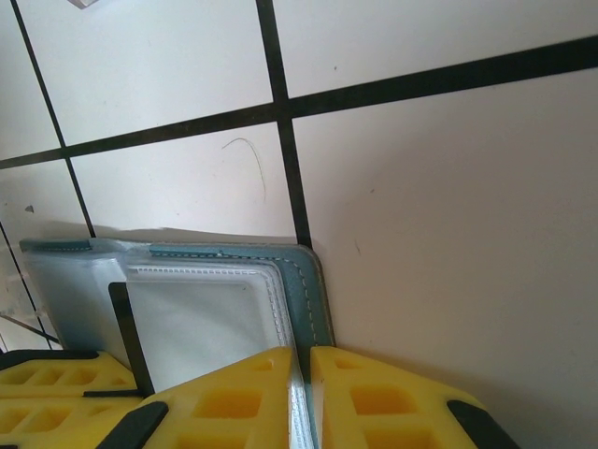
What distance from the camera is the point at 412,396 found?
0.218 feet

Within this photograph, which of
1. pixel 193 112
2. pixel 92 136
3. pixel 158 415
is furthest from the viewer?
pixel 92 136

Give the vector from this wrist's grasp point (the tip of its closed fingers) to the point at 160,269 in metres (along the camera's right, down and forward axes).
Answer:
(-0.042, -0.023, 0.012)

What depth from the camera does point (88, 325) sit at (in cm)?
14.6

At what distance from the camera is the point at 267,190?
85 millimetres

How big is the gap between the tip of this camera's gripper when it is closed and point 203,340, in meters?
0.032

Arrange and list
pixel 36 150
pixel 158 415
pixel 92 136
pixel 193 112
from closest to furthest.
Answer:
pixel 158 415 < pixel 193 112 < pixel 92 136 < pixel 36 150

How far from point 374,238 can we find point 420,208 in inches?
0.46

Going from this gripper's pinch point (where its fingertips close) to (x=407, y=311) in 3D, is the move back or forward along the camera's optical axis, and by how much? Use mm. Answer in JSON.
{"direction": "back", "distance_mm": 18}

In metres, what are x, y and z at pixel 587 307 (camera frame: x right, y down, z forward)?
(0.045, 0.012, 0.057)

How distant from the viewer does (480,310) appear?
2.63 inches

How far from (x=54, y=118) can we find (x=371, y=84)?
0.390 ft

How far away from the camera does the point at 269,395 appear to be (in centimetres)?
6.6

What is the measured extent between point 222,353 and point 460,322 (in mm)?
64

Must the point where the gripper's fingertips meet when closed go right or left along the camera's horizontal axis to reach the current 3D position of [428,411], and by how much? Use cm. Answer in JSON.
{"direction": "right", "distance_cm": 1.9}

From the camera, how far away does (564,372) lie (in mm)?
62

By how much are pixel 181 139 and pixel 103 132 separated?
1.46 inches

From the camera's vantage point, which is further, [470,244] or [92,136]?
[92,136]

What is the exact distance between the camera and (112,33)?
9.8 centimetres

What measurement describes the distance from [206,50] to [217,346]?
75 millimetres

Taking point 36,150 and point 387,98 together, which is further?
point 36,150

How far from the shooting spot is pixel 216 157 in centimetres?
9.1

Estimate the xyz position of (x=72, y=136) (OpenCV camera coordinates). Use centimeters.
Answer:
(-7.8, -3.2, 12.6)

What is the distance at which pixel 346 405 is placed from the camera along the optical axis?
2.46 inches

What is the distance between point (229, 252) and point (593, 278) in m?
0.074

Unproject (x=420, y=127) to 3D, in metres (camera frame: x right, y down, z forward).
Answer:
(0.021, -0.017, 0.062)

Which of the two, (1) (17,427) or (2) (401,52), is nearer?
(2) (401,52)
